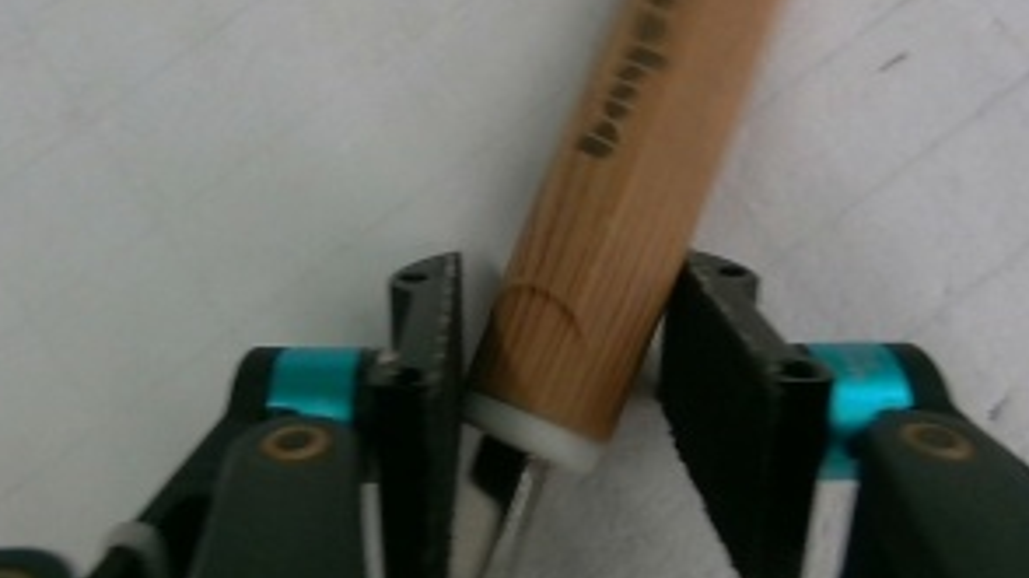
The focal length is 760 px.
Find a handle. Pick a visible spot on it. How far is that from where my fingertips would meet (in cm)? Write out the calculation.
Where the fingertips would meet: pixel (545, 331), depth ≈ 11.2 cm
Handle: pixel (638, 131), depth ≈ 8.3 cm
Forward = object depth - fingertip depth = 8.3 - 11.2 = -2.9 cm
Right of the fingertips ≈ 0.8 cm
Down from the fingertips ≈ -2.3 cm
Straight-line distance = √(forward² + right² + down²) = √((-2.9)² + 0.8² + (-2.3)²) = 3.8 cm
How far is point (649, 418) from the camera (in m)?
0.106
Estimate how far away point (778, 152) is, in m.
0.108
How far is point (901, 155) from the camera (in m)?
0.107
